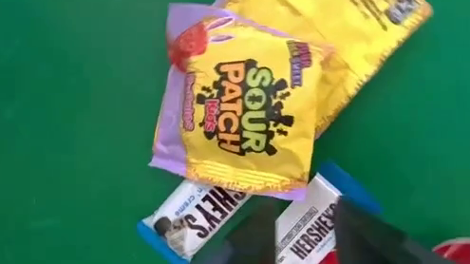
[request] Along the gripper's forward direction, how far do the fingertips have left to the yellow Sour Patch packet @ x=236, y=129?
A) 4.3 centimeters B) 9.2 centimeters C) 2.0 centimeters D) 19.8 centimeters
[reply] C
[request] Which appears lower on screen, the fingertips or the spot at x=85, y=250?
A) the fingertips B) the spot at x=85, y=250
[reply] B
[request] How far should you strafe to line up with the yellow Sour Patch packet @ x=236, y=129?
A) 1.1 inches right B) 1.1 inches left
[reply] B
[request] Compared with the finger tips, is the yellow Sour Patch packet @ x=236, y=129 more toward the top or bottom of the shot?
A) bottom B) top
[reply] B
